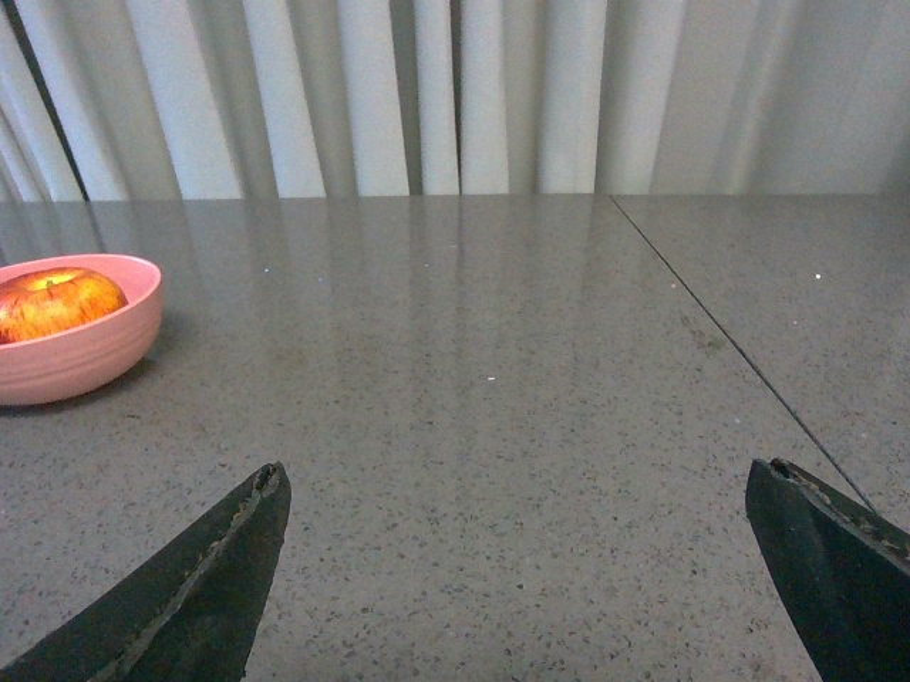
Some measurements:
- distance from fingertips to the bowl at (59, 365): 28.5 centimetres
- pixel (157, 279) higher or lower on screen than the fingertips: higher
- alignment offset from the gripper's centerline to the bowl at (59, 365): 21.3 centimetres to the left, 8.3 centimetres down
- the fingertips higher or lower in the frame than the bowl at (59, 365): lower
